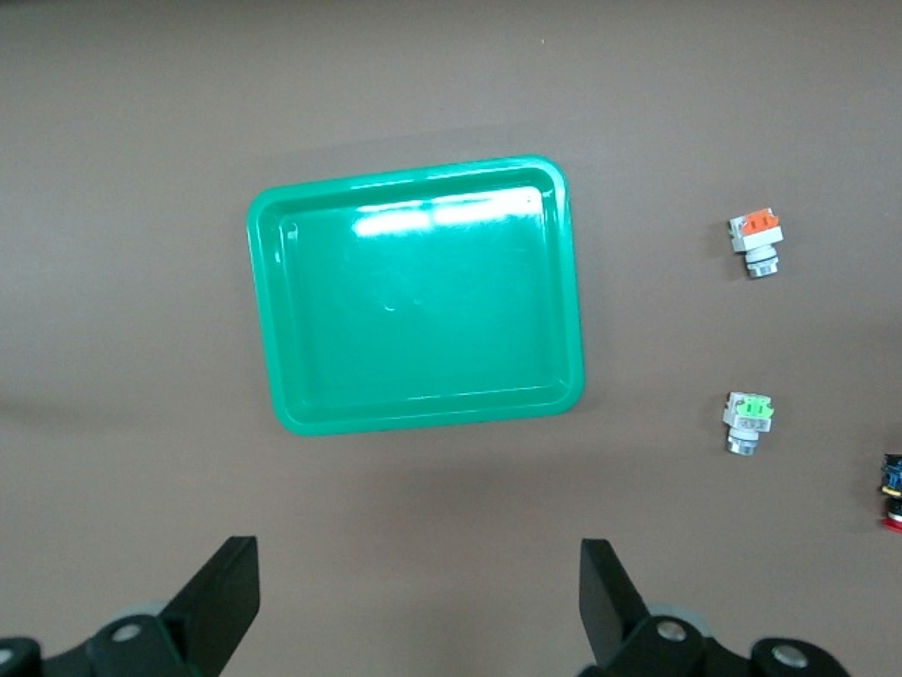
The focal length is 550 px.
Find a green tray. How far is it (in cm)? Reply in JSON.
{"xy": [422, 298], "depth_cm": 58.9}
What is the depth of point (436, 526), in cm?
62.1
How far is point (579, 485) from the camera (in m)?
0.603
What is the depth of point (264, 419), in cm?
62.0
